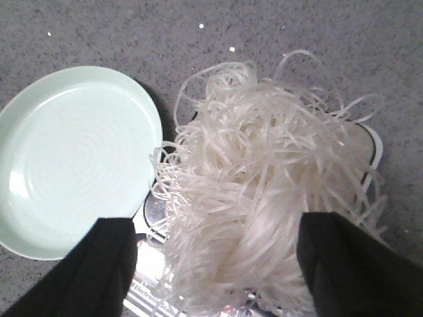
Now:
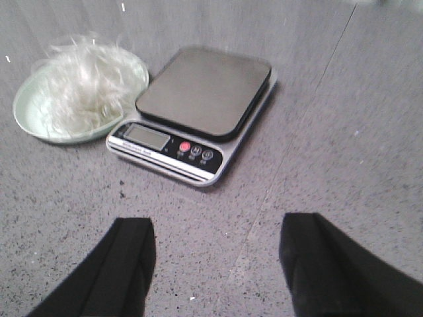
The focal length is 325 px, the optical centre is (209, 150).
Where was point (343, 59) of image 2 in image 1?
out of view
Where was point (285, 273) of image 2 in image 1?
on the gripper
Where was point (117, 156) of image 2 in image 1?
hidden
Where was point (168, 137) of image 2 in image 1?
hidden
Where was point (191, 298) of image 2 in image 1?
out of view
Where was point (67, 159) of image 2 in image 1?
hidden
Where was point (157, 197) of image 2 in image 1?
out of view
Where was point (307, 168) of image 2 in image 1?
out of view
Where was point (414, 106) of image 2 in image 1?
out of view
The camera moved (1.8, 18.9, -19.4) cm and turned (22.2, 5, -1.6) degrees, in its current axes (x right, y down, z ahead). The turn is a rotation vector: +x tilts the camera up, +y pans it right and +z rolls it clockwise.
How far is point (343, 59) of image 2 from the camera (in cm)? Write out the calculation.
Same point in image 1: out of view, so can't triangulate
Depth by eye: about 48.3 cm
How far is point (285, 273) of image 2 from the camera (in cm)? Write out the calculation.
Same point in image 1: it moves with the camera, so can't triangulate
Depth by eye: about 11.0 cm
